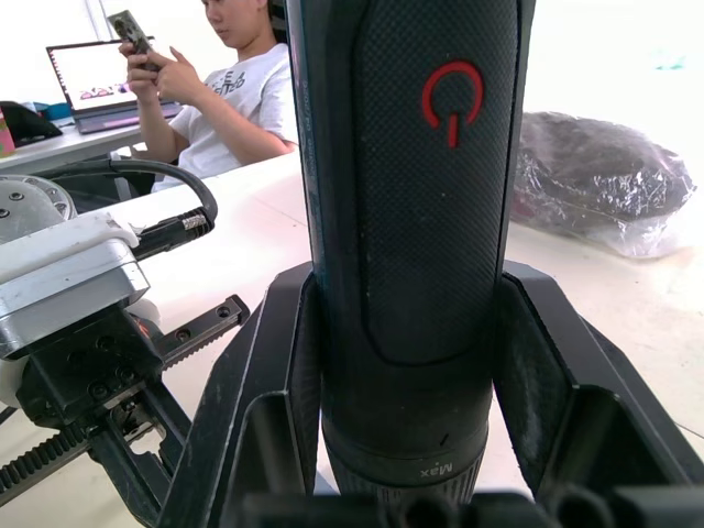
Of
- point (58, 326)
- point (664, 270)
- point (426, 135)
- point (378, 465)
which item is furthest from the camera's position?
point (664, 270)

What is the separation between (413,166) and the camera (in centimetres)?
6.2

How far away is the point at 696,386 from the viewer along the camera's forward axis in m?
0.244

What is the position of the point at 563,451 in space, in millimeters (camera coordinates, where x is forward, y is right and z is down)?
(62, 31, 28)

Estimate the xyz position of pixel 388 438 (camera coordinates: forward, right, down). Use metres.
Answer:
(0.083, 0.007, 0.034)

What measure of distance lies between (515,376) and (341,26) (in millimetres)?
61

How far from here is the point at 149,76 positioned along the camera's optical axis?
944 millimetres

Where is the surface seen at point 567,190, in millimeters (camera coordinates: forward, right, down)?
(413, 209, -69)

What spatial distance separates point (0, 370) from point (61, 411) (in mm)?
25

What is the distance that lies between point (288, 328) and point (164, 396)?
115 millimetres

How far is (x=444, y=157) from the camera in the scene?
62 mm

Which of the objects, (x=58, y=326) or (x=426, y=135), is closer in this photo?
(x=426, y=135)

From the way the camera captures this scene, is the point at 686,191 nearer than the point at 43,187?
No

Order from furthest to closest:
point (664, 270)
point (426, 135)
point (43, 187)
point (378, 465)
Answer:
point (664, 270) > point (43, 187) > point (378, 465) > point (426, 135)

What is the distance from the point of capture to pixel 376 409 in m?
0.081

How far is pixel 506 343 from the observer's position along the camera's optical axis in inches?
3.00

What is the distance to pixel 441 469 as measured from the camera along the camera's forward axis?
0.085 m

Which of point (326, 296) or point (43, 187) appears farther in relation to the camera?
point (43, 187)

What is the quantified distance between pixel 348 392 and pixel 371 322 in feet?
0.057

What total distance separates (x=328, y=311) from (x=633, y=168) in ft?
1.325

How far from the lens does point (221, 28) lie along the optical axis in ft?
3.200

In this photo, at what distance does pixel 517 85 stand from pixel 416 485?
0.247ft

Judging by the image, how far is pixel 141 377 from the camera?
0.152m
